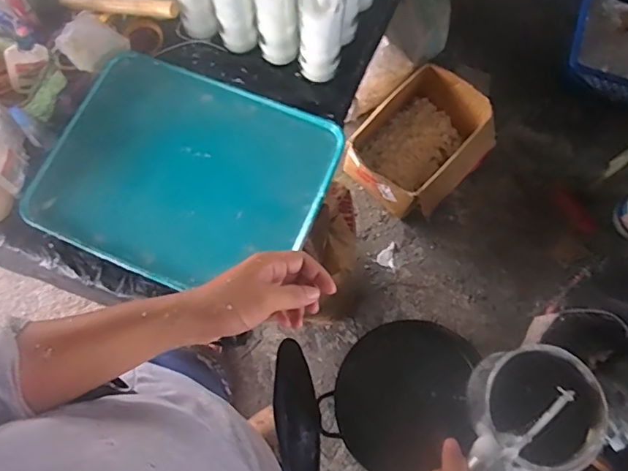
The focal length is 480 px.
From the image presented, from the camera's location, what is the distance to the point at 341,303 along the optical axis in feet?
4.53

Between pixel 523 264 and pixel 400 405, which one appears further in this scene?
pixel 523 264

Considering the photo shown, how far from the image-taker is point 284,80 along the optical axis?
2.752ft

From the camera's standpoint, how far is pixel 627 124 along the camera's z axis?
153.1 cm

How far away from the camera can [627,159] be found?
1.27 meters

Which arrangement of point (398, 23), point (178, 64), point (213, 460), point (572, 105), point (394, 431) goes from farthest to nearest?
point (572, 105), point (398, 23), point (394, 431), point (178, 64), point (213, 460)

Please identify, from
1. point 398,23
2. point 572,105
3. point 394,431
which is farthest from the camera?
point 572,105

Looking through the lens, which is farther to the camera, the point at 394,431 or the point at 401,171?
the point at 401,171

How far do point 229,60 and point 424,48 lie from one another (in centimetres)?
78.1

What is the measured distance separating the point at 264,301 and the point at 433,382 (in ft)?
2.39

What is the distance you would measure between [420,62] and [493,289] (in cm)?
69.7

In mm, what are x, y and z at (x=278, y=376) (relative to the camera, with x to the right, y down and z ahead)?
(-72, 289, 998)

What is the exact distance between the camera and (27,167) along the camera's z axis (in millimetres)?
757

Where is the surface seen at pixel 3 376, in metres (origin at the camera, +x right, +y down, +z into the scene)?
(-0.234, 0.106, 0.359)

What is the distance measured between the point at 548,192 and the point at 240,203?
110.4cm

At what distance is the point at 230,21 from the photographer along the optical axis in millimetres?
794

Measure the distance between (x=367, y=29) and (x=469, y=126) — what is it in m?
0.67

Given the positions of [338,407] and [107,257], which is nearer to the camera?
[107,257]

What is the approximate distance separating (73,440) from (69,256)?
46.4 cm

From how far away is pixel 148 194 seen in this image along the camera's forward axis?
0.76m

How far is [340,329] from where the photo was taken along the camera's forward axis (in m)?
1.38

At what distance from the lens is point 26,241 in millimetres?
740

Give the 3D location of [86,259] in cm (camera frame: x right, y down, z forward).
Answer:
(-34.9, 3.6, 73.3)
